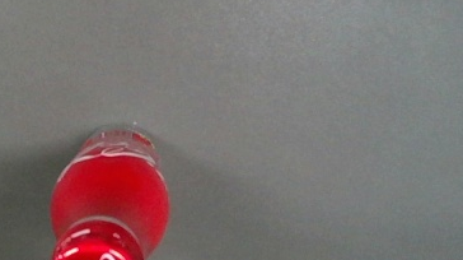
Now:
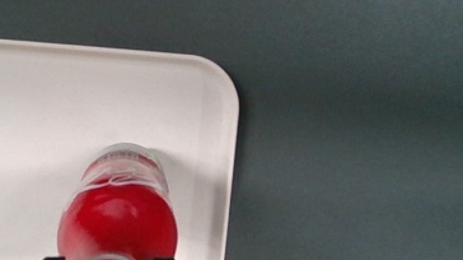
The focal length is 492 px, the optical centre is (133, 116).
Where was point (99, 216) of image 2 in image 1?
moved
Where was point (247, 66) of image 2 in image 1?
out of view
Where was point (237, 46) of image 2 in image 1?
out of view
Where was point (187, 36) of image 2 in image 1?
out of view
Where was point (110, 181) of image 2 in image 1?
moved
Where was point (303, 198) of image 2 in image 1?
out of view
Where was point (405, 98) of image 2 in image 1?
out of view
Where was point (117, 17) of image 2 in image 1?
out of view
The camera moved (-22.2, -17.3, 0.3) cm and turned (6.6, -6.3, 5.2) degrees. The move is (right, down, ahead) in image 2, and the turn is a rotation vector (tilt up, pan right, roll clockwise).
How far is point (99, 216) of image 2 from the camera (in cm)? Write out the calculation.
In image 1: it moved, so can't triangulate
Depth by eye ≈ 18.0 cm
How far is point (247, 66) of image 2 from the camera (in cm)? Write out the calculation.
In image 1: out of view, so can't triangulate
Depth by eye ≈ 33.2 cm
